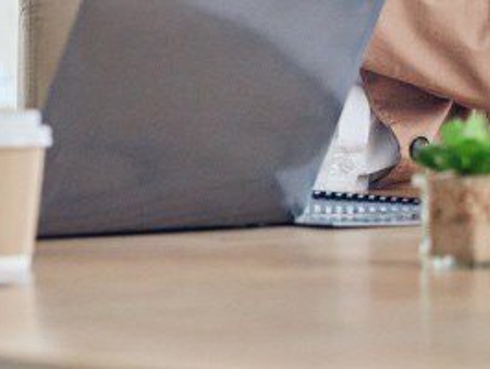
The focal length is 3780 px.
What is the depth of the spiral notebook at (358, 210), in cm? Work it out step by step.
Edge pixels: (303, 210), (421, 215)
Actual size ≈ 13.2 cm
Size in pixels = √((421 − 303)² + (215 − 210)²) = 118 px
Depth = focal length × actual size ÷ size in pixels = 3780 × 13.2 ÷ 118 = 422.8 cm
